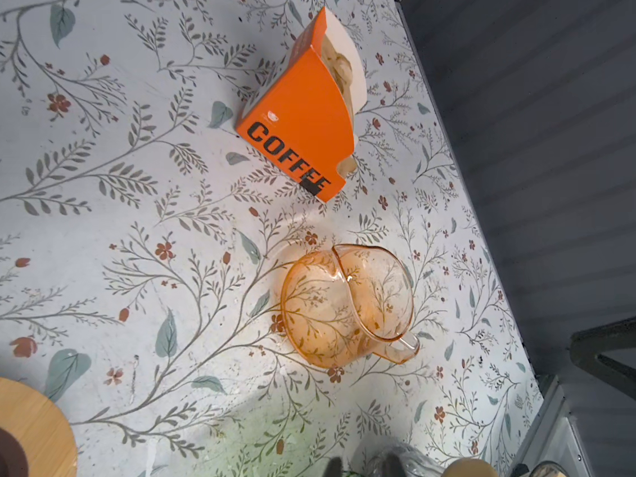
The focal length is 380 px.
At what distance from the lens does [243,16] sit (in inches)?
16.31

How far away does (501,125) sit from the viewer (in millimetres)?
616

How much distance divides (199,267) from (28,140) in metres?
0.128

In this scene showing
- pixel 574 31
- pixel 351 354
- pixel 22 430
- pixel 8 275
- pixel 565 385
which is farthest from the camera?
pixel 565 385

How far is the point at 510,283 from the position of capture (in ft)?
2.188

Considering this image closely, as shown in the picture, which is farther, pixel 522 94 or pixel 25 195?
pixel 522 94

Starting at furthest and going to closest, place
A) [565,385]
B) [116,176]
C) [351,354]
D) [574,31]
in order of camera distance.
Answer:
[565,385] → [574,31] → [351,354] → [116,176]

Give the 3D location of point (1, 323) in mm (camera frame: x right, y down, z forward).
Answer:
(-178, 46, 236)

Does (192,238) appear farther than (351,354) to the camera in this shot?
No

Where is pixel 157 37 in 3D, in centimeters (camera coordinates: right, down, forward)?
(-13.3, -15.7, 34.8)

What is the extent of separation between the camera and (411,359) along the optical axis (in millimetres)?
422

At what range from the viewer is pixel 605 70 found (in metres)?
0.496

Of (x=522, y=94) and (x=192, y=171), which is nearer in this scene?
(x=192, y=171)

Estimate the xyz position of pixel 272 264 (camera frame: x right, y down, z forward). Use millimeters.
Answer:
(-39, 23, 352)

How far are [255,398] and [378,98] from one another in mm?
393

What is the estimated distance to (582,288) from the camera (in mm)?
578

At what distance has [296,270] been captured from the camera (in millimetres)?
358

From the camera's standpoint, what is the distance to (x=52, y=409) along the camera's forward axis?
21.5cm

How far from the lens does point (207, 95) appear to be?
1.187 feet

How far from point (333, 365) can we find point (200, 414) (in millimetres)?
127

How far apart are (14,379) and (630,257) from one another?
2.313ft

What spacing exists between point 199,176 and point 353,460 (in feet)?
0.901

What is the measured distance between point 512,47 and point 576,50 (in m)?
0.093
